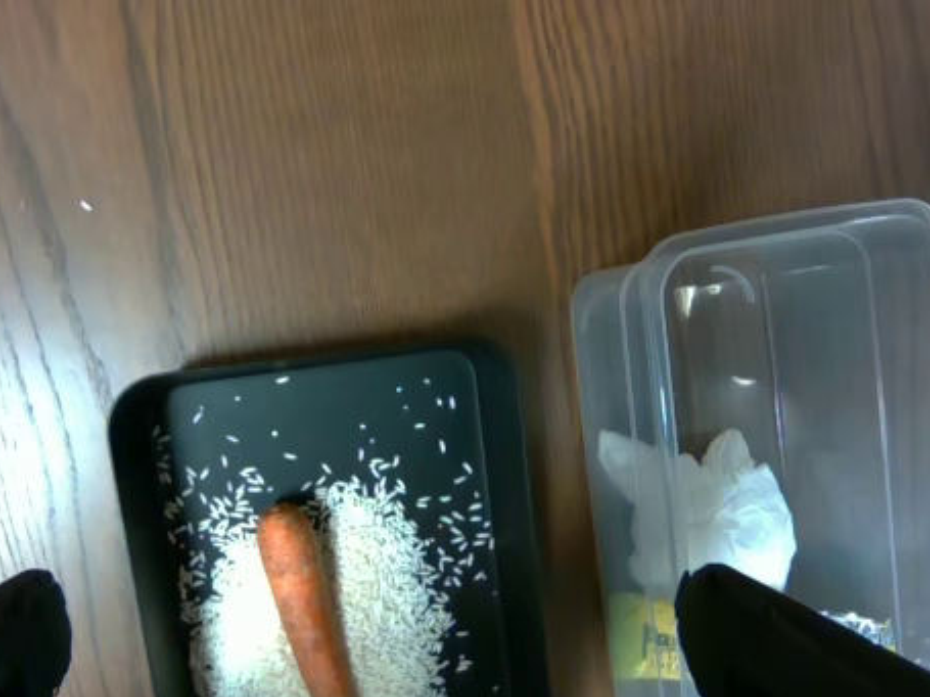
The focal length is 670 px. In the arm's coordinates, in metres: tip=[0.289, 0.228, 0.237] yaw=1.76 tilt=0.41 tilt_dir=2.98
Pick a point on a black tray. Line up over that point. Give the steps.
Black tray: pixel (334, 395)
Going straight down, the gripper lands at: (296, 399)
Offset right in the image ≈ 0.019 m
Offset up in the image ≈ 0.003 m
Image right, in the arm's axes = (cos(yaw), sin(yaw)) = (cos(1.76), sin(1.76)) = (-0.188, 0.982)
Image up, in the arm's axes = (-sin(yaw), cos(yaw)) = (-0.982, -0.188)
Move = offset right * image right + offset up * image up = 0.019 * (-0.188, 0.982) + 0.003 * (-0.982, -0.188) = (-0.007, 0.018) m
Target = tip + move = (0.289, 0.228) + (-0.007, 0.018) = (0.282, 0.246) m
Length of the move = sqrt((-0.007)^2 + 0.018^2) = 0.019 m
Lined up before the move (within 0.02 m)? 0.019 < 0.02, so yes
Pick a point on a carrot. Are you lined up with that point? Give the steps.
Carrot: pixel (289, 548)
Going straight down, the gripper lands at: (296, 399)
Offset right in the image ≈ -0.004 m
Offset up in the image ≈ -0.069 m
Image right, in the arm's axes = (cos(yaw), sin(yaw)) = (cos(1.76), sin(1.76)) = (-0.188, 0.982)
Image up, in the arm's axes = (-sin(yaw), cos(yaw)) = (-0.982, -0.188)
Move = offset right * image right + offset up * image up = -0.004 * (-0.188, 0.982) + (-0.069) * (-0.982, -0.188) = (0.069, 0.009) m
Target = tip + move = (0.289, 0.228) + (0.069, 0.009) = (0.358, 0.237) m
Length of the move = sqrt(0.069^2 + 0.009^2) = 0.070 m
Lined up (within 0.02 m)? 0.070 >= 0.02, so no
